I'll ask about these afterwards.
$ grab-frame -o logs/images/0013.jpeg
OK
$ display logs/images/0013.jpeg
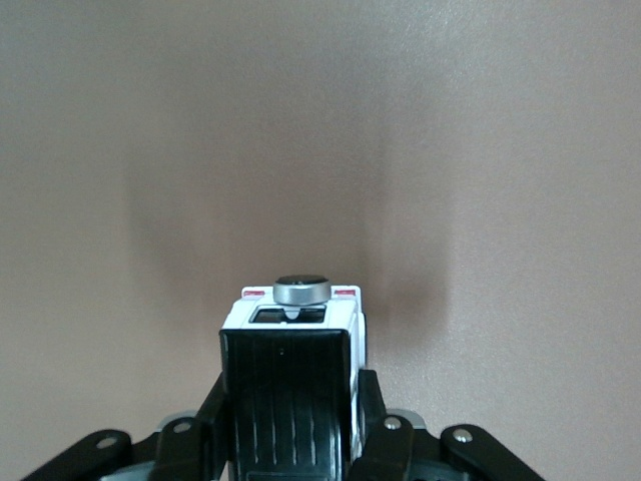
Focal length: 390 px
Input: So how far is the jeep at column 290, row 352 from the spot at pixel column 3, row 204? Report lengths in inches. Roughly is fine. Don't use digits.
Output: seven inches
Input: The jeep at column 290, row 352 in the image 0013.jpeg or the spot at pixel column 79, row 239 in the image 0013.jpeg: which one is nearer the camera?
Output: the jeep at column 290, row 352 in the image 0013.jpeg
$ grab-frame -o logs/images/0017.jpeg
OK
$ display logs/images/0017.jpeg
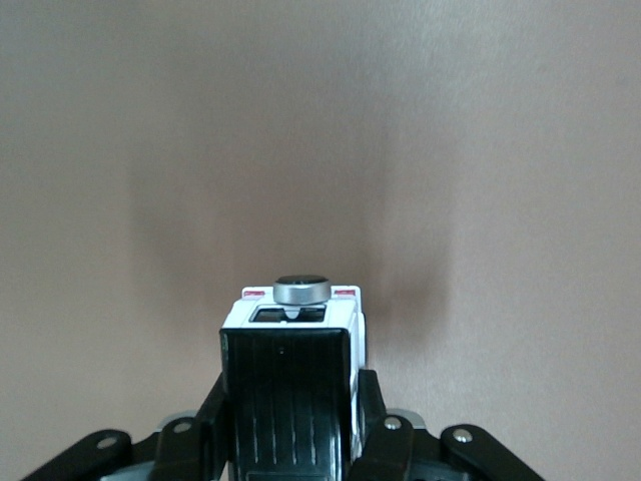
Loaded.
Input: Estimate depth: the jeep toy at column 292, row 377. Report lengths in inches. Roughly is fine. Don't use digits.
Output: five inches
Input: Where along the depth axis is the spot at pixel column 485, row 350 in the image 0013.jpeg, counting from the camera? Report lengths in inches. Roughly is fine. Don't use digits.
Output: seven inches
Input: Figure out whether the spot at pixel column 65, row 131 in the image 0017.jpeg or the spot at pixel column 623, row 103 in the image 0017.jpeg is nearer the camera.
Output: the spot at pixel column 623, row 103 in the image 0017.jpeg
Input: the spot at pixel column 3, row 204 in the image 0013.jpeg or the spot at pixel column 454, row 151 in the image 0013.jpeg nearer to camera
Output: the spot at pixel column 454, row 151 in the image 0013.jpeg
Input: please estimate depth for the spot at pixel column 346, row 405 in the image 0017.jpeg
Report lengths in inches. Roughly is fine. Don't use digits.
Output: five inches
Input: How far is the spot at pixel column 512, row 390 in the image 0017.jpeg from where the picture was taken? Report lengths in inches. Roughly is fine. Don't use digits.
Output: seven inches
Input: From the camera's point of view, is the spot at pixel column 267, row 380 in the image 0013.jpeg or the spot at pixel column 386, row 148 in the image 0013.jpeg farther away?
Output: the spot at pixel column 386, row 148 in the image 0013.jpeg
